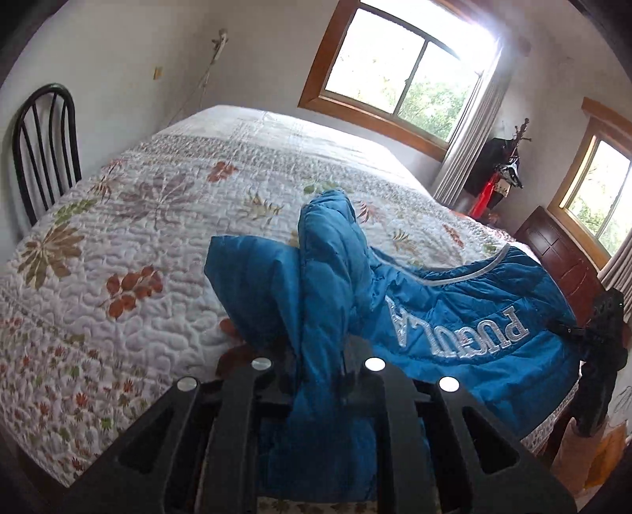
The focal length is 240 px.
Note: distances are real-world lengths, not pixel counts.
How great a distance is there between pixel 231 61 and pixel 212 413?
81.45 inches

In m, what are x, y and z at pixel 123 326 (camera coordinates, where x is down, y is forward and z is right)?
(0.066, 0.178, -0.193)

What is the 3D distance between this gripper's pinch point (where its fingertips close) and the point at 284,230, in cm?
25.7

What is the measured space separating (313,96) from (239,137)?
138.6 centimetres

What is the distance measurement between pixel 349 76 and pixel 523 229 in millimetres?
2395

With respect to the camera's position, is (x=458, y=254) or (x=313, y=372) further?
(x=458, y=254)

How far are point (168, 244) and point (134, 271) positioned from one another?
0.204ft

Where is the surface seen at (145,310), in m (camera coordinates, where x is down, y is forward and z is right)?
(0.052, 0.200, -0.177)

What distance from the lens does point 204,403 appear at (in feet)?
0.201

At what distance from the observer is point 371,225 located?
1.545 feet

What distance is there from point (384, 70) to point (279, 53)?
0.904 metres

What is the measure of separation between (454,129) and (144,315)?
2.661 metres

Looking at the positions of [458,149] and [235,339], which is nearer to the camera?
[235,339]

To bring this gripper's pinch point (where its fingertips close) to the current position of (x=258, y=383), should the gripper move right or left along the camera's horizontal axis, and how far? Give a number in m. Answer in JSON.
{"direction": "left", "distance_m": 0.019}

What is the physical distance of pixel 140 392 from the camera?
14.3 cm

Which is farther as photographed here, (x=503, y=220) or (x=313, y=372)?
(x=503, y=220)

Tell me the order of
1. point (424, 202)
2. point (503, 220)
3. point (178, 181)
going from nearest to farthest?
point (178, 181) → point (424, 202) → point (503, 220)

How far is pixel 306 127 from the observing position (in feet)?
3.326

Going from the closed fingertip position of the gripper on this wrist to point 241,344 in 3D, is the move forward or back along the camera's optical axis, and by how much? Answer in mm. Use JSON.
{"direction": "forward", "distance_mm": 85}

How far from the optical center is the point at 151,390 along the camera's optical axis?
14.9cm

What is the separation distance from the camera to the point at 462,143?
1.778m

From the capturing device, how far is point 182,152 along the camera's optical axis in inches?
19.11

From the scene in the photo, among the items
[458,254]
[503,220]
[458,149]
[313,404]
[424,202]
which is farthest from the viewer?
[503,220]

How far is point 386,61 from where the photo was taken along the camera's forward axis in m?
1.504

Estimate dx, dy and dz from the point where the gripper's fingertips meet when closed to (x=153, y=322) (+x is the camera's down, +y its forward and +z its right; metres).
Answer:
(0.028, 0.065, -0.163)

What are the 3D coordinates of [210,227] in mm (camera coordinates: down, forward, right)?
(-46, 323, -153)

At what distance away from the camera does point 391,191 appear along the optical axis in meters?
0.657
